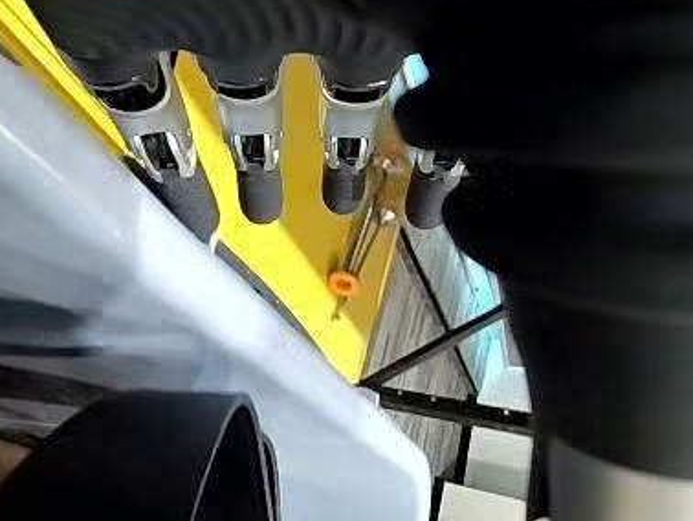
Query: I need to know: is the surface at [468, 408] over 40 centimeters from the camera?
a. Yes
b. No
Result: a
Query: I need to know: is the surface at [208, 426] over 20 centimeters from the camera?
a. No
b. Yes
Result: a
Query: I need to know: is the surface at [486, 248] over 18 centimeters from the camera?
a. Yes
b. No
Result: b
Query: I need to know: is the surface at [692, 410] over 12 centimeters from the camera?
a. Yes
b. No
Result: b
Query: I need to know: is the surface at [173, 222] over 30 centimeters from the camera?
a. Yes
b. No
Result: b
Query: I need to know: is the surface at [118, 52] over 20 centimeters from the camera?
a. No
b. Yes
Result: a
